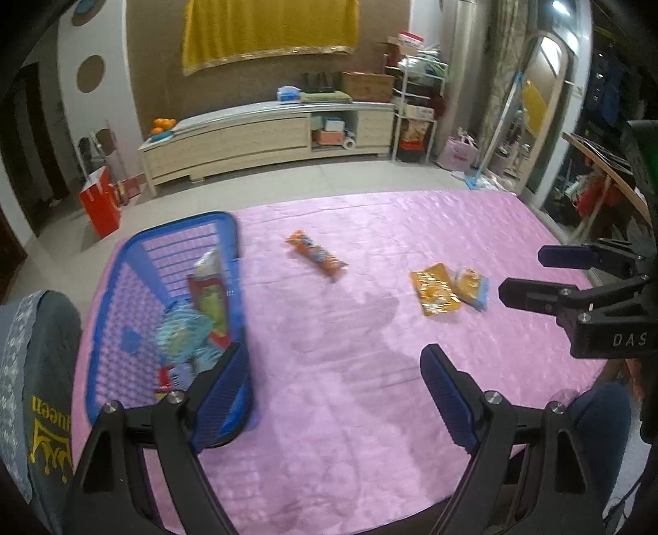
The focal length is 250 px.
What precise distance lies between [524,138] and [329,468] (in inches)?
114.35

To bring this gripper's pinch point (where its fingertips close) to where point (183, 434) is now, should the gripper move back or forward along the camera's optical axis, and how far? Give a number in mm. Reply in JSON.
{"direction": "back", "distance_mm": 78}

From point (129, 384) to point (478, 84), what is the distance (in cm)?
220.0

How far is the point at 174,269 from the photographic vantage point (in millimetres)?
307

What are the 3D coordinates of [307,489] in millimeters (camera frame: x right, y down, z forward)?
(-26, 224, 194)

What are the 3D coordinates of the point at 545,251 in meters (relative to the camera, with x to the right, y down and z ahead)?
(0.176, -0.021, 0.152)

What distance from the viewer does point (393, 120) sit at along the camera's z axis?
1.433 meters

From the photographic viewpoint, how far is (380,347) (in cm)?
30.9

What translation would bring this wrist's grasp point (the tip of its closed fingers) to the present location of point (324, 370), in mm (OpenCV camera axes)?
(-9, 78, 157)

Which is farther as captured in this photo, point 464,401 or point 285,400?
point 285,400

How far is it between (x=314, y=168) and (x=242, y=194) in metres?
0.485

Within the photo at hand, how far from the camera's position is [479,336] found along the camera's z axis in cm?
31.8

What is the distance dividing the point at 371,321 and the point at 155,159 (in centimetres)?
159.3

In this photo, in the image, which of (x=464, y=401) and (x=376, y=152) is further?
(x=376, y=152)

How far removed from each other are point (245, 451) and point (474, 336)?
335mm

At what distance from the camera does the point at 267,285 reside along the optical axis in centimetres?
36.6

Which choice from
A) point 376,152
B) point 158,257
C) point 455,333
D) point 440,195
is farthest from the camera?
point 376,152

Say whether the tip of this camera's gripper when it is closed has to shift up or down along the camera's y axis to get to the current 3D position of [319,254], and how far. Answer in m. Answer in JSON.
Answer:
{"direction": "up", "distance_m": 0.067}

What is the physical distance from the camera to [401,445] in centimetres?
22.7

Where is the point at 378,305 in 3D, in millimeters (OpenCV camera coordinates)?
(66, 41, 351)

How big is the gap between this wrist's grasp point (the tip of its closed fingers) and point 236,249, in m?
0.160

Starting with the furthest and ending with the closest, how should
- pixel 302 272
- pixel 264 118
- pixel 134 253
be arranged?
pixel 264 118 → pixel 302 272 → pixel 134 253

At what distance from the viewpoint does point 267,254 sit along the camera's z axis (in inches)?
16.01

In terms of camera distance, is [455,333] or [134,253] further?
[455,333]

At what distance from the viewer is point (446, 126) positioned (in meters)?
1.448

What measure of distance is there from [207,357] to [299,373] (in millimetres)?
110

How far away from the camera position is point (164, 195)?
1313 millimetres
